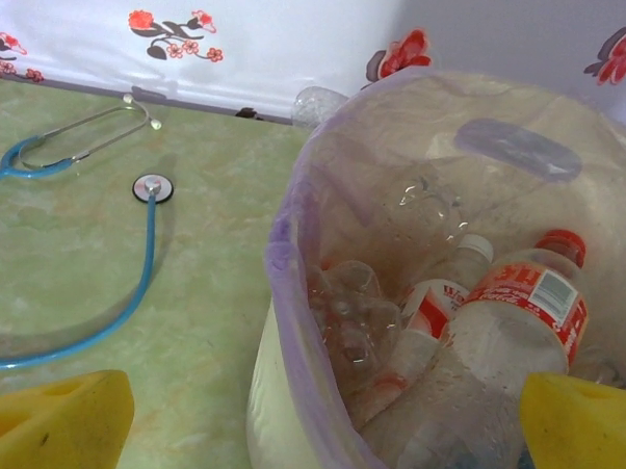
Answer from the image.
<question>Guess how far the spot at pixel (29, 80) is from the lens. (in centimetres)</question>
<answer>55.4</answer>
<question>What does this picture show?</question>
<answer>A lined bin holding plastic bottles stands on a green marbled surface beside a blue stethoscope, with a floral-patterned backdrop behind and yellow gripper fingers at the lower edges.</answer>
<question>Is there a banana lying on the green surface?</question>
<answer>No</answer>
<question>Looking at this photo, what's the depth of the spot at pixel (366, 297)? (in centimetres)</question>
<answer>19.7</answer>
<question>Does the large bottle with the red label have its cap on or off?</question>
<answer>Cap on</answer>
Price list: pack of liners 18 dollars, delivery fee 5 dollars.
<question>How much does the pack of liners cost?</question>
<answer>The pack of liners costs 18 dollars.</answer>
<question>Depth order question: does the blue stethoscope at (149, 239) come after the spot at pixel (324, 399) going away from the camera? Yes or no?</question>
<answer>yes</answer>
